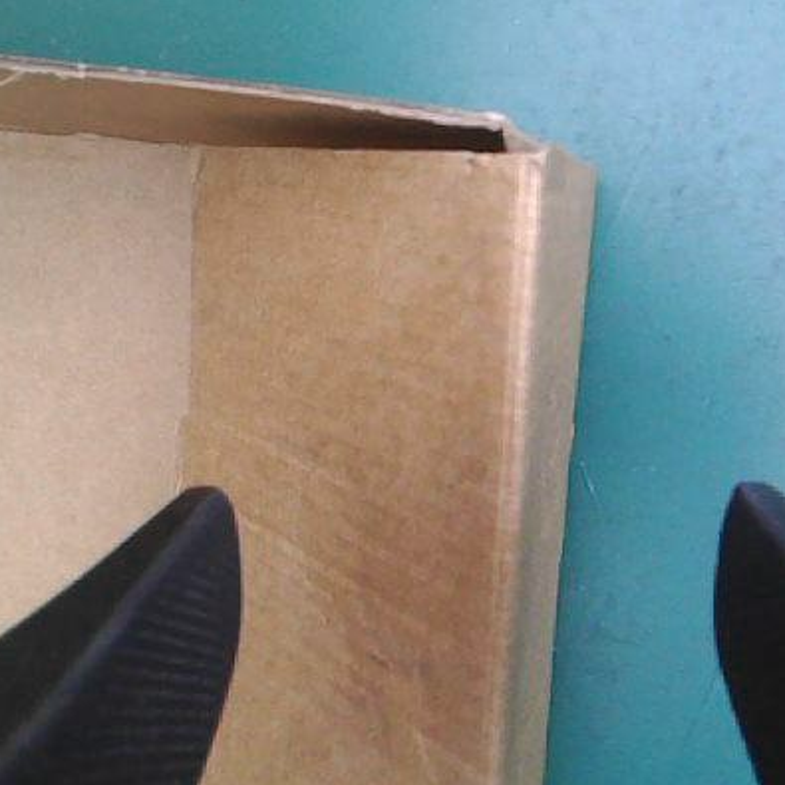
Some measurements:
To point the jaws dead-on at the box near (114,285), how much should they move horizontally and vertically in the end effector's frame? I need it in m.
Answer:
The gripper should go 0.097 meters left and 0.020 meters down.
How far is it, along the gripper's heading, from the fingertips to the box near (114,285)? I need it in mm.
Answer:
154 millimeters.
